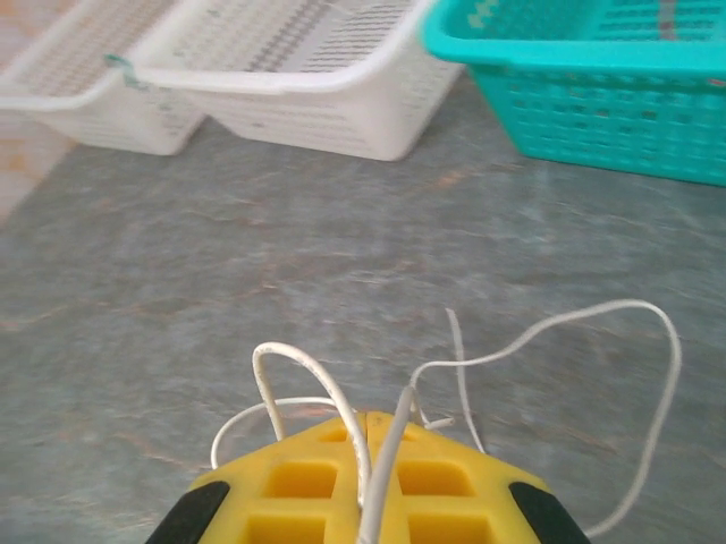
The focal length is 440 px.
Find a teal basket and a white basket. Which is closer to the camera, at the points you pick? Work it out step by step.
Teal basket: at (604, 84), depth: about 19.6 cm
White basket: at (336, 76), depth: about 23.6 cm
Comparison: 19.6 < 23.6
Closer: teal basket
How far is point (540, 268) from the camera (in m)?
0.250
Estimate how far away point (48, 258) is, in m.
0.455
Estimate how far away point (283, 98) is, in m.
0.289
